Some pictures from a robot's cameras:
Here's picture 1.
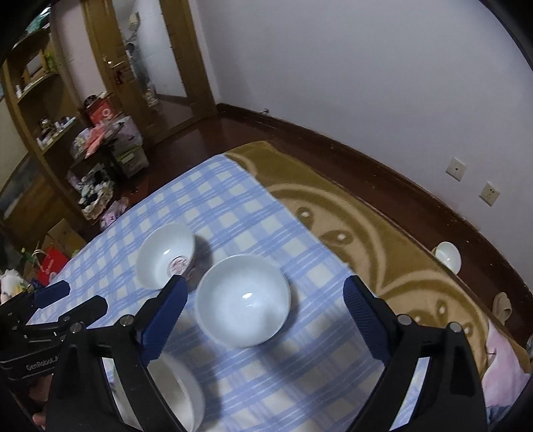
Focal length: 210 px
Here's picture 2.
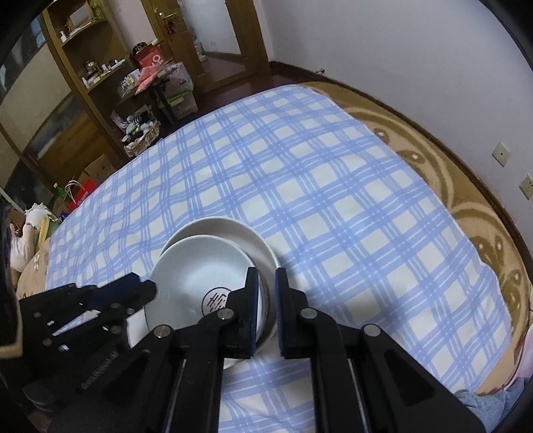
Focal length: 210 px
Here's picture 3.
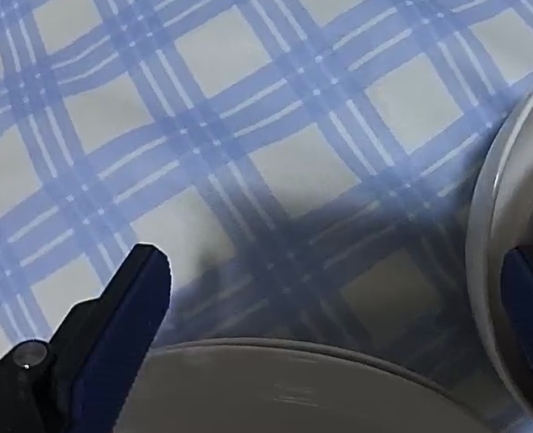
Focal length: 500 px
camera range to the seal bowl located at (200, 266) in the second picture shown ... 19 centimetres
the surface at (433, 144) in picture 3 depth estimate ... 17 centimetres
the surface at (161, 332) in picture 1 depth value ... 7 centimetres
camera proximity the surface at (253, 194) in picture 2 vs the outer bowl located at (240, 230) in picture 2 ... the outer bowl located at (240, 230) in picture 2
